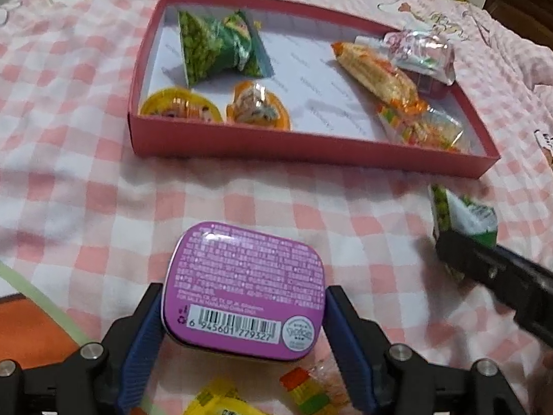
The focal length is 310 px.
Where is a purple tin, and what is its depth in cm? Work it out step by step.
Pixel: (246, 292)
Edge pixels: (166, 276), (324, 308)
Size in pixels = √((324 - 166)² + (308 - 276)²) = 161 px
Physical size ≈ 5.8 cm
Depth = focal length × physical size / size in pixels = 310 × 5.8 / 161 = 11.2 cm
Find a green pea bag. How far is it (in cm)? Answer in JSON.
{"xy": [226, 44], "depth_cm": 19.0}
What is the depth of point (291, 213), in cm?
16.4
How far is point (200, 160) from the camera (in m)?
0.17
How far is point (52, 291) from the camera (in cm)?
12.1
